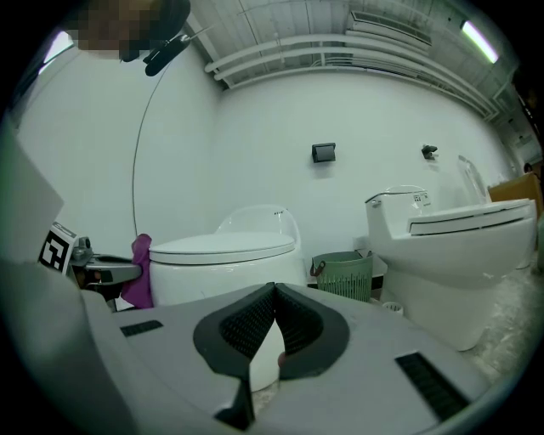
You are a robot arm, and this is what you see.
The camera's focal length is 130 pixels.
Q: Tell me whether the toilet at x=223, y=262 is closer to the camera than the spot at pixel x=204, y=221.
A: yes
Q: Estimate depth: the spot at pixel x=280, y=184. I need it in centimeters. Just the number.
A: 101.0
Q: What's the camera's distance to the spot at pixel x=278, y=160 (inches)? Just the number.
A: 41.0
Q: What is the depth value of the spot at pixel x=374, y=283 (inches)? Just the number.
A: 28.3
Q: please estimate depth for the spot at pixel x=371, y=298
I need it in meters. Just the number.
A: 0.585
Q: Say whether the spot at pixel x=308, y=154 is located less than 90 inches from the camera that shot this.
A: yes
